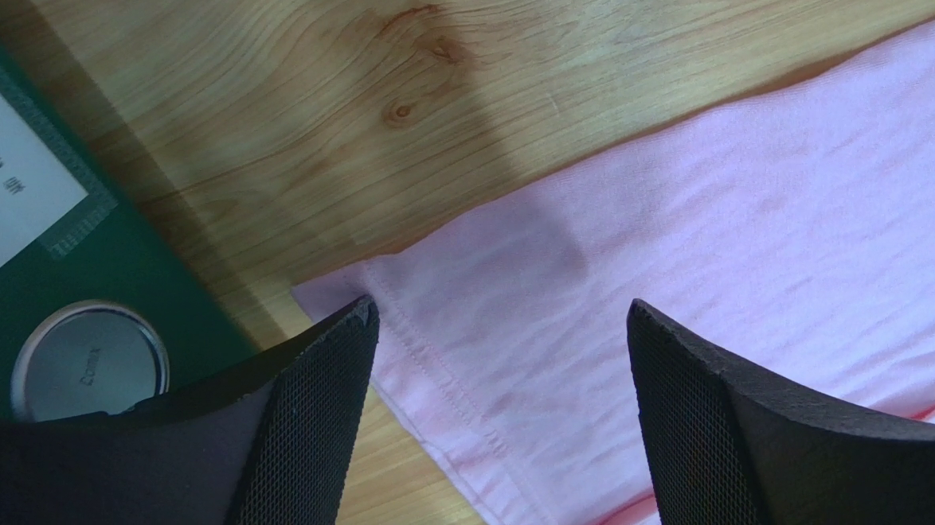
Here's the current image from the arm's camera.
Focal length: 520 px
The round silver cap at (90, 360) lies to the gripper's left.
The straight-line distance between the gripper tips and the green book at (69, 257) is 98 millimeters.
